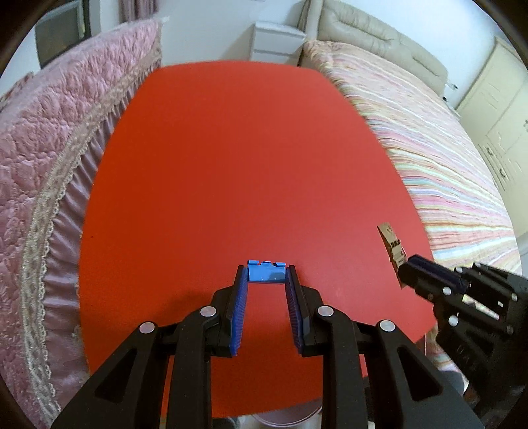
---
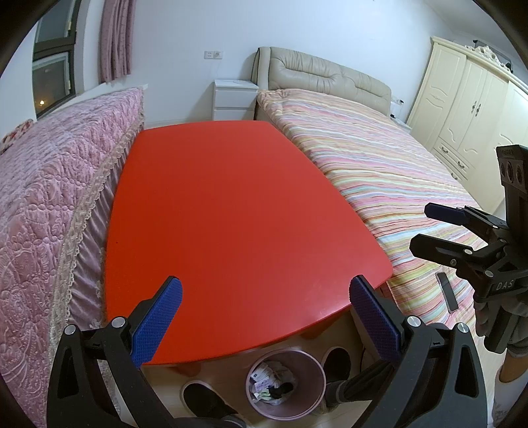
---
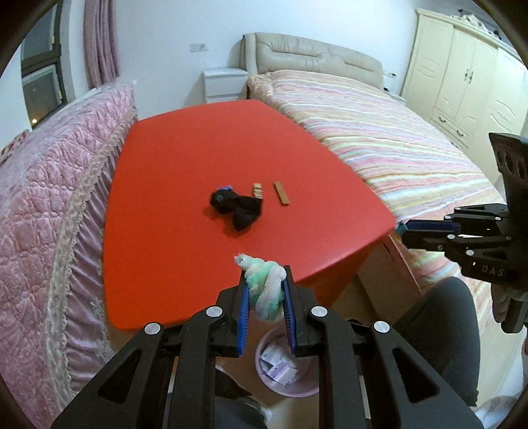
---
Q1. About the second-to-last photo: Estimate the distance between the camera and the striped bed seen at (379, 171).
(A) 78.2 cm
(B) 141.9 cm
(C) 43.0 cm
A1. (A)

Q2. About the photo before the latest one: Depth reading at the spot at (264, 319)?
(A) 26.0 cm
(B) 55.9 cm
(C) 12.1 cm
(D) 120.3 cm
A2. (A)

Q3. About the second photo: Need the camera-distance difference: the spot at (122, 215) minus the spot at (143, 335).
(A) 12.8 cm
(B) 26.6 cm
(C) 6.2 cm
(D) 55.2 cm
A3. (B)

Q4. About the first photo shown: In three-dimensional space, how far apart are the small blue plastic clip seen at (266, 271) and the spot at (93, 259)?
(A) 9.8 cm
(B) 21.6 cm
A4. (B)

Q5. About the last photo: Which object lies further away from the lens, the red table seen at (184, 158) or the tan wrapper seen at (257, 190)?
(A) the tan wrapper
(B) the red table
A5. (B)

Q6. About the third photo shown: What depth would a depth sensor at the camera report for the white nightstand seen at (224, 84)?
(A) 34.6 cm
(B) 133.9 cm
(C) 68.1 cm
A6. (B)

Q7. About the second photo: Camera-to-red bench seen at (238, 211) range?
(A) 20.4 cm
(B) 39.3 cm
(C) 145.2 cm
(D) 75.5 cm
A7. (B)

